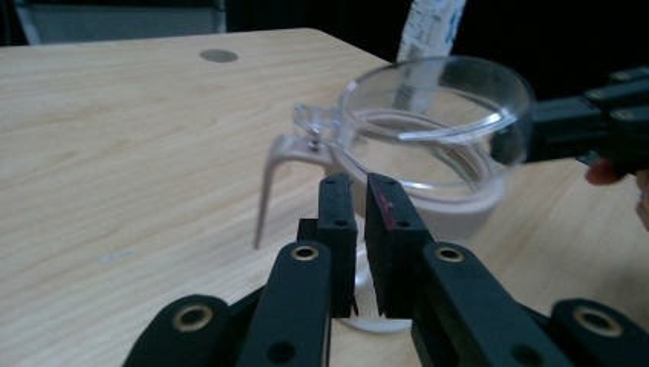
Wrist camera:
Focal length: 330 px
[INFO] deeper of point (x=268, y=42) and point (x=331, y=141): point (x=268, y=42)
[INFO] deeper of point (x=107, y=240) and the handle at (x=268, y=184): point (x=107, y=240)
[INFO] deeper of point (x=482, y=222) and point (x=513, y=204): point (x=513, y=204)
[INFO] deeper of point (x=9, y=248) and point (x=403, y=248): point (x=9, y=248)
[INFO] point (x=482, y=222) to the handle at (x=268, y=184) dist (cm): 9.5
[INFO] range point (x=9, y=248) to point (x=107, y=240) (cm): 4.7
